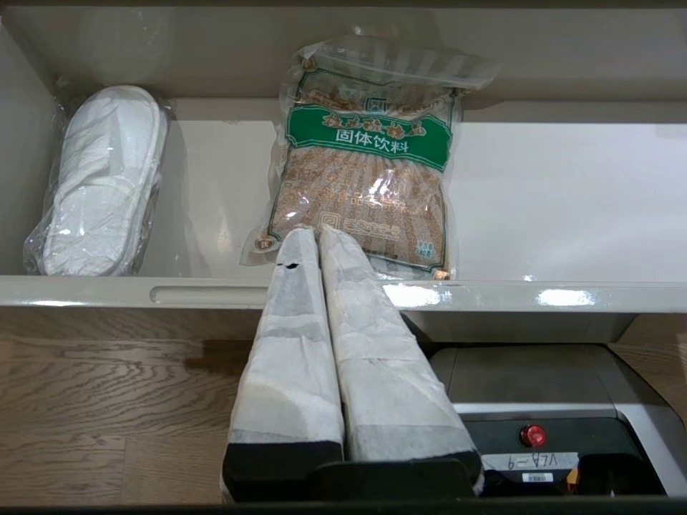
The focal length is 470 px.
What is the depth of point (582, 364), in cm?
64.6
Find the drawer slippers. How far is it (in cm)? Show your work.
Position in the image: (102, 178)
Edges: (58, 171), (154, 203)
Size in the image = sqrt((154 - 58)^2 + (203 - 171)^2) = 101 px
Actual size: about 11.0 cm
Distance = focal length * actual size / size in the image = 470 * 11.0 / 101 = 51.2 cm
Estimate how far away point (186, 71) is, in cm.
54.0
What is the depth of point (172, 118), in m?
0.590
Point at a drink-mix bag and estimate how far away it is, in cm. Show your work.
Position in the image: (368, 165)
Edges: (283, 134), (443, 171)
Size in the image = sqrt((443 - 283)^2 + (171 - 134)^2) = 164 px
Actual size: about 18.8 cm
Distance = focal length * actual size / size in the image = 470 * 18.8 / 164 = 53.9 cm
